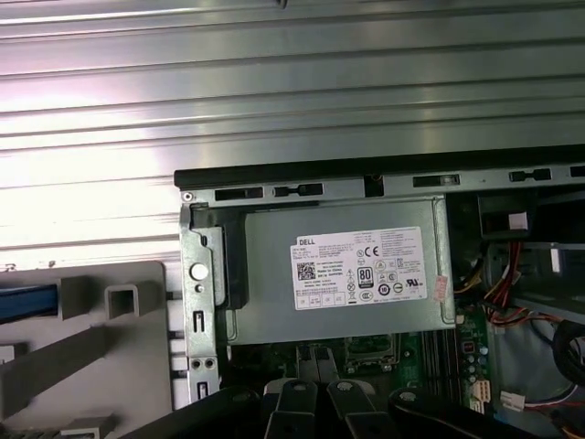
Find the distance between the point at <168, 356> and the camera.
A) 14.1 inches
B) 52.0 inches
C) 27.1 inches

A)

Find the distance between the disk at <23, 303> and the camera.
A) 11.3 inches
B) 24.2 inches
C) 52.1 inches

A)

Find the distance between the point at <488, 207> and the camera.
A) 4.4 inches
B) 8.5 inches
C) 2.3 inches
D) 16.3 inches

B)

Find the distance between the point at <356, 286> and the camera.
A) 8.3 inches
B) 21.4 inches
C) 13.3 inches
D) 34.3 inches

A)

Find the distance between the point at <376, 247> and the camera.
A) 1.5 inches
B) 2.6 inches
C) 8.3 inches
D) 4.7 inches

C)

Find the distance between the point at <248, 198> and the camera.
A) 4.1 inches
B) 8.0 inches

B)

